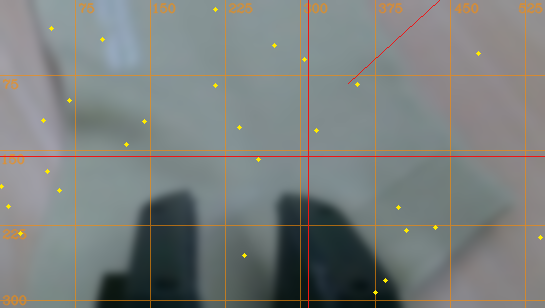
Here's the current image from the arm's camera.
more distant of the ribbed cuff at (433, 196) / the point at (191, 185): the ribbed cuff at (433, 196)
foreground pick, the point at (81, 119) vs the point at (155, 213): the point at (155, 213)
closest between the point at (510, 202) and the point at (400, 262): the point at (400, 262)
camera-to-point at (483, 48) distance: 16.1 cm
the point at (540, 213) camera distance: 14.2 cm
